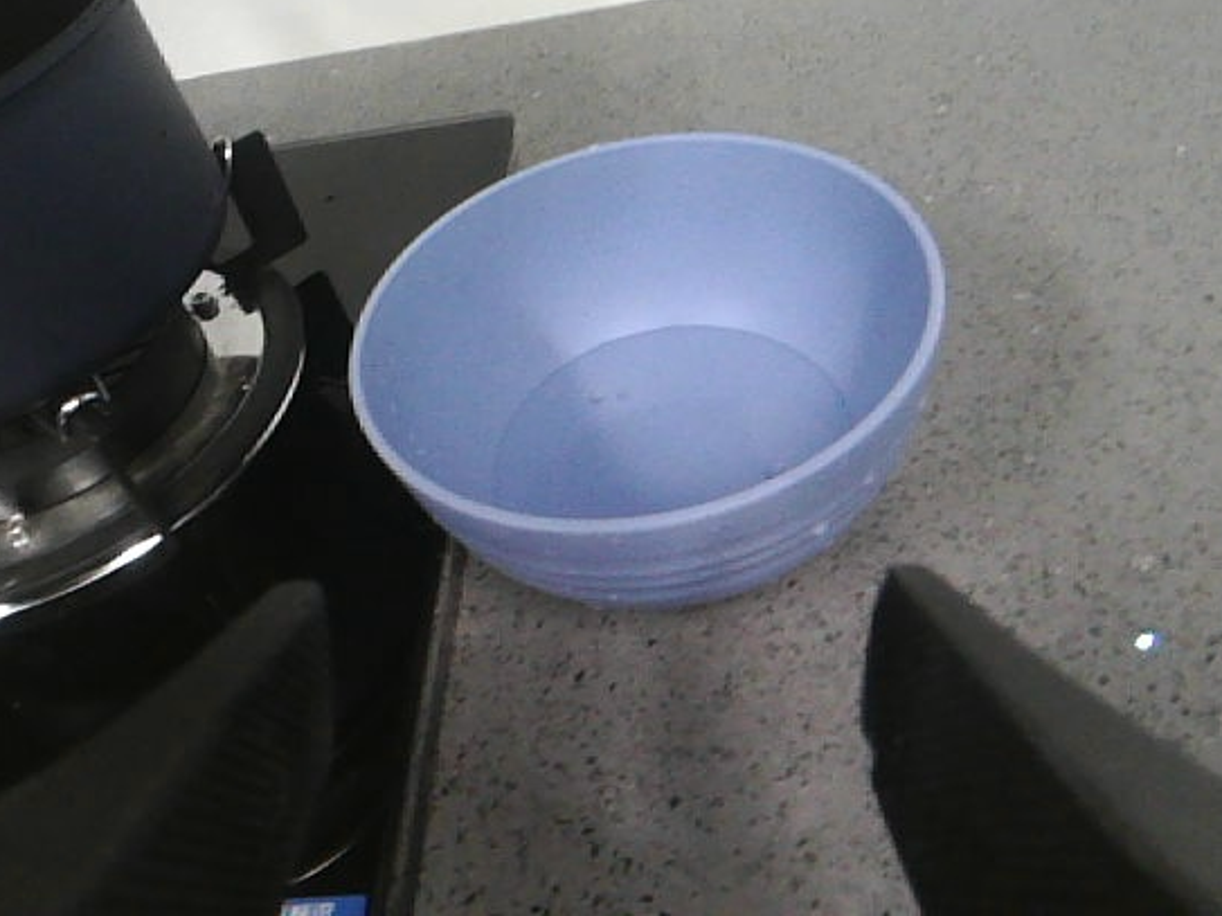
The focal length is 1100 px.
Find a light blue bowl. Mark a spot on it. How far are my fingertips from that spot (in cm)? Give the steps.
Where the fingertips would meet: at (613, 651), depth ≈ 11.7 cm
Light blue bowl: at (640, 370), depth ≈ 34.5 cm
Forward = object depth - fingertip depth = 34.5 - 11.7 = 22.8 cm
Right of the fingertips ≈ 1.0 cm
Down from the fingertips ≈ -2.6 cm
Straight-line distance = sqrt(forward^2 + right^2 + down^2) = sqrt(22.8^2 + 1.0^2 + (-2.6)^2) = 23.0 cm
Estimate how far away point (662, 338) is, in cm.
35.2
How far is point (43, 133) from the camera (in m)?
0.275
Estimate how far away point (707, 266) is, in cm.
34.4
